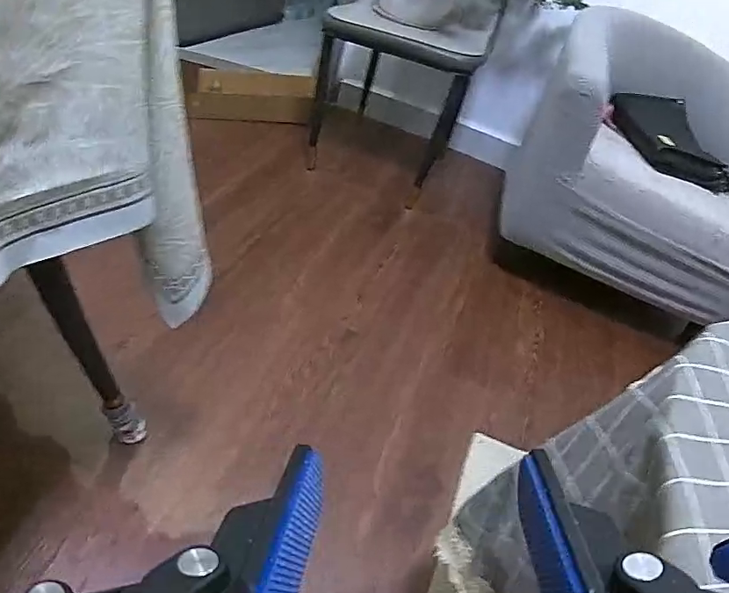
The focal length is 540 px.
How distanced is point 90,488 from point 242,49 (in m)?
2.013

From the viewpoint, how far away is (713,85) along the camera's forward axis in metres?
1.208

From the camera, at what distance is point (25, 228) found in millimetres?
352

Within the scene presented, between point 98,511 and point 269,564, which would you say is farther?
point 98,511

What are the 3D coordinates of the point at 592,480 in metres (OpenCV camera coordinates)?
(0.154, 0.125, 0.330)

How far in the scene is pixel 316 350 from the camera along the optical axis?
3.205ft

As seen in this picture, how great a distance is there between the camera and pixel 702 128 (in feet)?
4.056

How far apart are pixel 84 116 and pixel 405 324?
2.647 feet

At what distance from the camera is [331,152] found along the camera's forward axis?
1.553 metres

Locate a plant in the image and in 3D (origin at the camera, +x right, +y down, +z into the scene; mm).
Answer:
(425,6), at (136, -729, 1209)

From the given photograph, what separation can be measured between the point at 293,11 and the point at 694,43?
2.216 metres

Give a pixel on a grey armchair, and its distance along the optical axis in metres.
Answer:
[671, 182], 1.076 metres

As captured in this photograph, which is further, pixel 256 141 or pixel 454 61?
pixel 256 141

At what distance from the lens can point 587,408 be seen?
3.277 feet

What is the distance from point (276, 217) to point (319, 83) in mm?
377

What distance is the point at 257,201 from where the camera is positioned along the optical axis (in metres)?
1.287

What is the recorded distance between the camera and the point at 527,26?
1443 mm

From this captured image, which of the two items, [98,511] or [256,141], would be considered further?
[256,141]

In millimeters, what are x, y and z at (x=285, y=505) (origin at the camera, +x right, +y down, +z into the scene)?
(-15, 38, 94)
